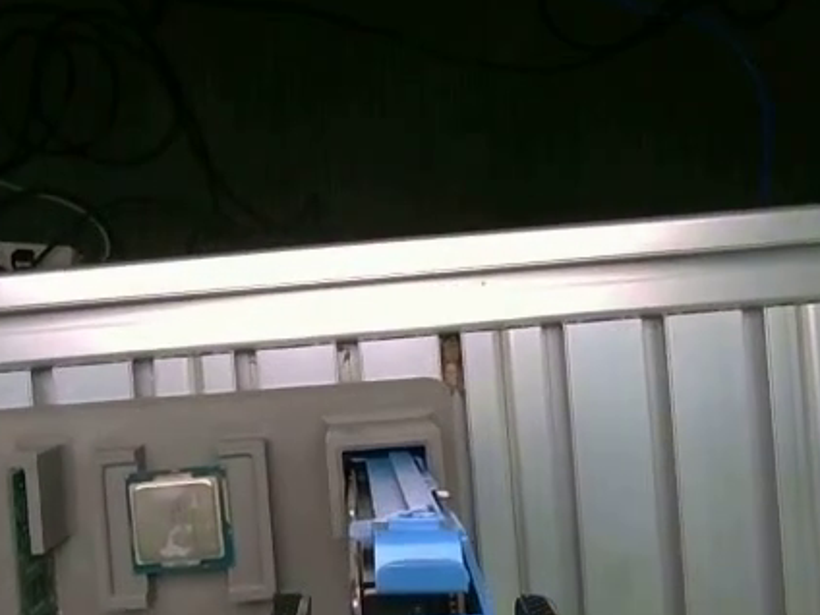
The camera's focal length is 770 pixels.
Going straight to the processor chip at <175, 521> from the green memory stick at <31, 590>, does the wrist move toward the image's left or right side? right
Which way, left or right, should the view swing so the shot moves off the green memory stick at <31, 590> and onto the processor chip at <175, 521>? right
